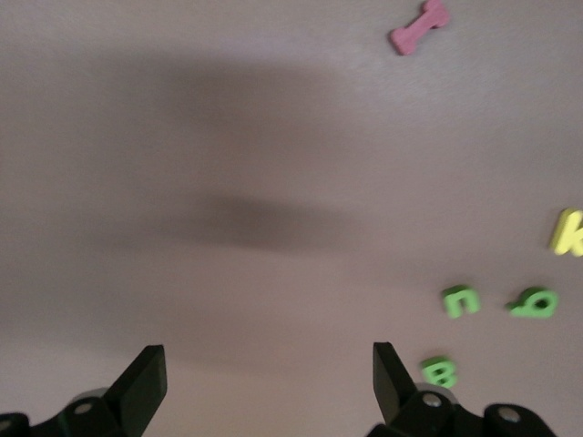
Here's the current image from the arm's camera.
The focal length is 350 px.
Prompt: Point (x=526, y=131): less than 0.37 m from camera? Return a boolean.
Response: True

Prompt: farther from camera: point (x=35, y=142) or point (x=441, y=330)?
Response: Point (x=441, y=330).

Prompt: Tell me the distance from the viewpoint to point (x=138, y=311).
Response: Approximately 0.306 m.

